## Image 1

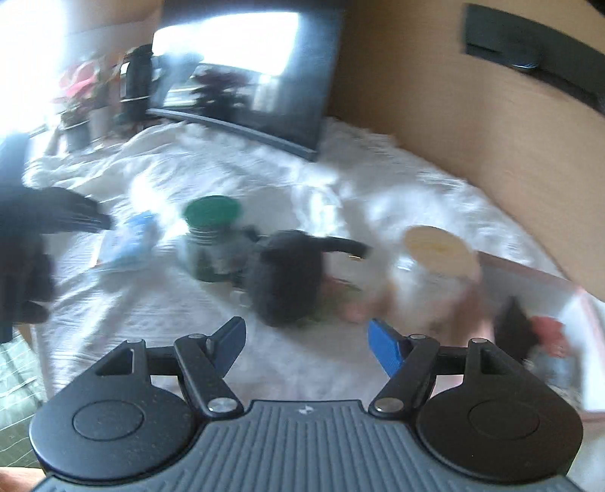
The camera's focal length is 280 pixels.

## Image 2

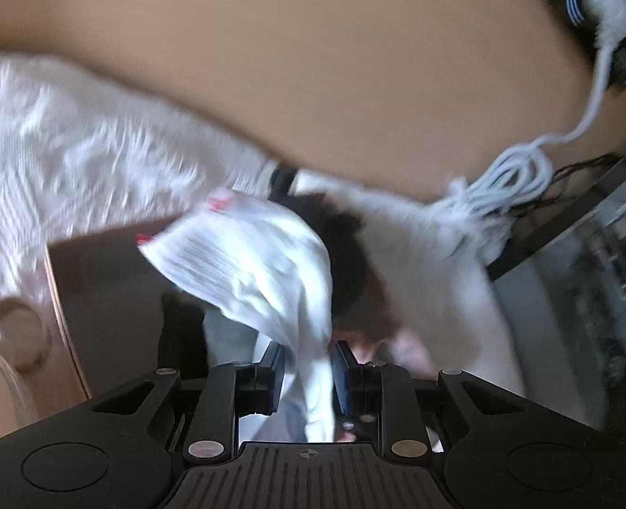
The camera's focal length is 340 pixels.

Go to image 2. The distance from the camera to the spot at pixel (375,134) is 0.26 m.
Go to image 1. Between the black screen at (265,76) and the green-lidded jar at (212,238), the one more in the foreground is the green-lidded jar.
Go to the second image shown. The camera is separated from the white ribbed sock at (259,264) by 0.13 m.
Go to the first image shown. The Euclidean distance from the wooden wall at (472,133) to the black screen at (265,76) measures 0.34 m.
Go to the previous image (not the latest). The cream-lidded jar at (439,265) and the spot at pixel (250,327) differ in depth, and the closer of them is the cream-lidded jar at (439,265).
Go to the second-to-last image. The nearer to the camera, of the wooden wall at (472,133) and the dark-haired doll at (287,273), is the dark-haired doll.
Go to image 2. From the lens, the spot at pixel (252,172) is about 0.22 m away.
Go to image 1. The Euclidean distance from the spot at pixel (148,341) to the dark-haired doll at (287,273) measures 0.15 m.
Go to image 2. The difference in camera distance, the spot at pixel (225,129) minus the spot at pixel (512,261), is -0.11 m.
